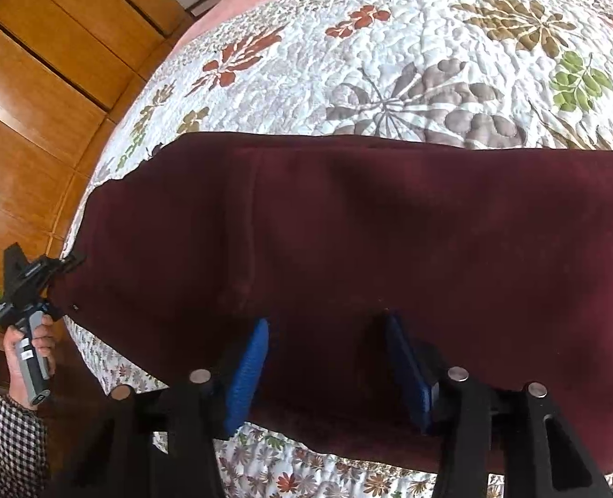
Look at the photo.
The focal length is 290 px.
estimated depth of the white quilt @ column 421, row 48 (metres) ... 0.192
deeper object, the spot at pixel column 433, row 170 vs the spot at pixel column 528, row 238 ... spot at pixel column 433, row 170
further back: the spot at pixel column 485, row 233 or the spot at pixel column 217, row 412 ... spot at pixel column 485, row 233
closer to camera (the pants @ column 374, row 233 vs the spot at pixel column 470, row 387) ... spot at pixel column 470, row 387
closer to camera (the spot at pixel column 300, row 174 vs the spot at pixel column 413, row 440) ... spot at pixel column 413, row 440
